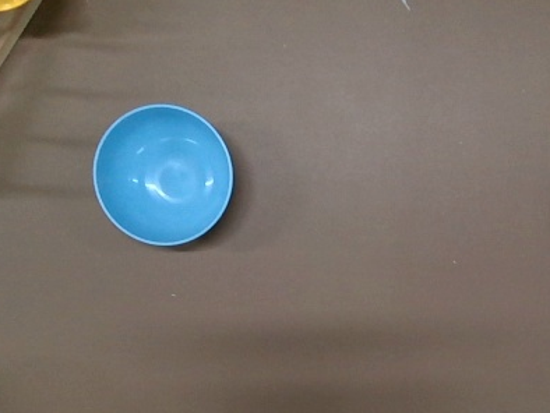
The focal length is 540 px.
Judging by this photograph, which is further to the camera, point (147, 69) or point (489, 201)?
point (147, 69)

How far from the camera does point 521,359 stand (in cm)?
54.5

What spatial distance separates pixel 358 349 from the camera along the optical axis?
0.569 m

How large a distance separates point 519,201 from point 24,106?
53.6 cm

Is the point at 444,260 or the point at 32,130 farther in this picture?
the point at 32,130

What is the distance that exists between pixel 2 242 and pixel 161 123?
0.226 m

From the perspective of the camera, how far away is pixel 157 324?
0.599m

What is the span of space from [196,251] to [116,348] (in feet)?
0.457

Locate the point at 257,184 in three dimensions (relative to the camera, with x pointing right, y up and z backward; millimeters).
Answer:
(-17, 22, -587)

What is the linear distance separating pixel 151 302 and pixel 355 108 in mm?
302

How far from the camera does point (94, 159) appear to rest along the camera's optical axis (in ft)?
2.024

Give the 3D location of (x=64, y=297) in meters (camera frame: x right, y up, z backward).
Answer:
(-0.227, -0.101, -0.614)

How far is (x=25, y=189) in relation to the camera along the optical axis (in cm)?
62.1

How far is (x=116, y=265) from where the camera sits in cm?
60.6

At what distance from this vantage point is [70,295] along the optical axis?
613mm

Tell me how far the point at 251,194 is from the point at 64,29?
26.0 cm

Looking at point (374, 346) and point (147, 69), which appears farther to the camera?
point (147, 69)

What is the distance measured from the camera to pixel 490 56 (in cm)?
55.7

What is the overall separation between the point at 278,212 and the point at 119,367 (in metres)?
0.245

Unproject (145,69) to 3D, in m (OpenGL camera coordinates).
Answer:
(-0.133, 0.142, -0.605)

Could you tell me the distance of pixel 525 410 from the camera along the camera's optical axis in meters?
0.543
